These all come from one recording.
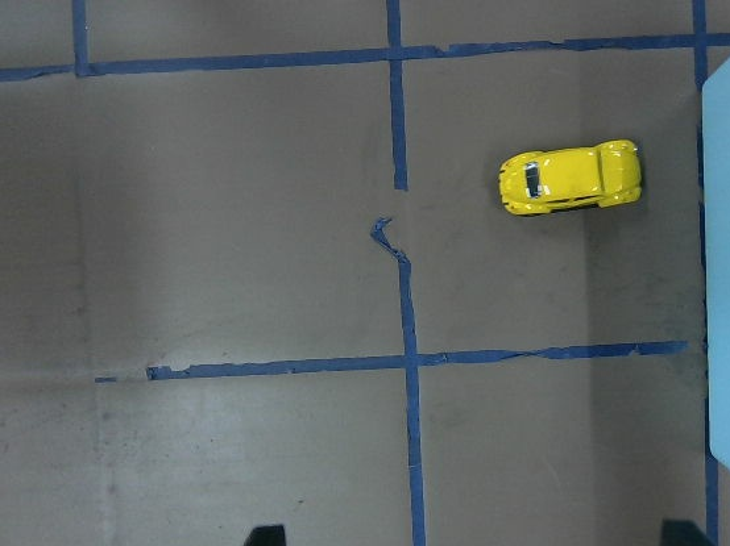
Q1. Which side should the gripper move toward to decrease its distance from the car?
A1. right

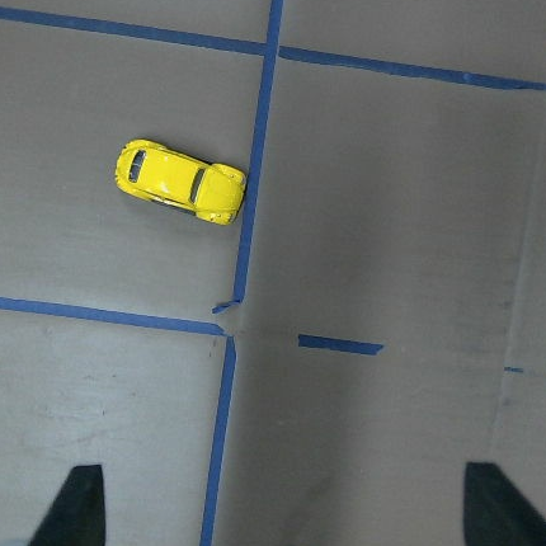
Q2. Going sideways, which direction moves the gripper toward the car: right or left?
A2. left

